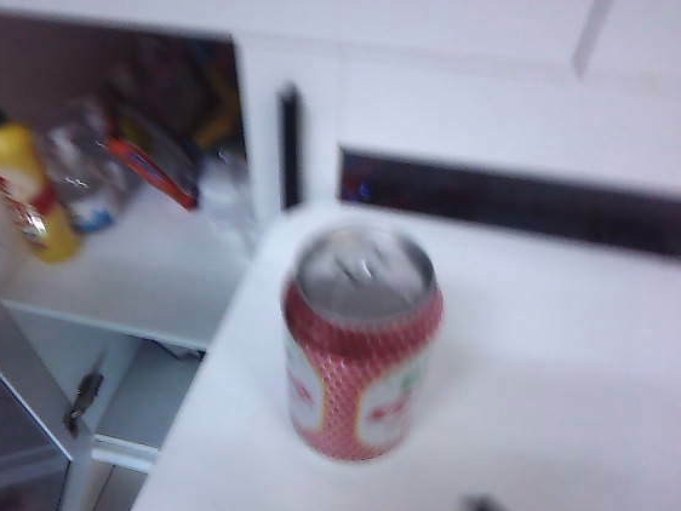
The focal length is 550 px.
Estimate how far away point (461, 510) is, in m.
0.265
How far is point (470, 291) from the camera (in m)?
0.354
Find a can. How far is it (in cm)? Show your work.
Position in the image: (361, 345)
Endpoints: (284, 320), (423, 363)
Size in pixels = sqrt((423 - 284)**2 + (363 - 320)**2) = 145 px
Real size ~ 5.7 cm
Distance = focal length * real size / size in pixels = 550 * 5.7 / 145 = 21.6 cm
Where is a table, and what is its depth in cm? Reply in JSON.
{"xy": [560, 412], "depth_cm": 29.8}
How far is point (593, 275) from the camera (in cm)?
36.2
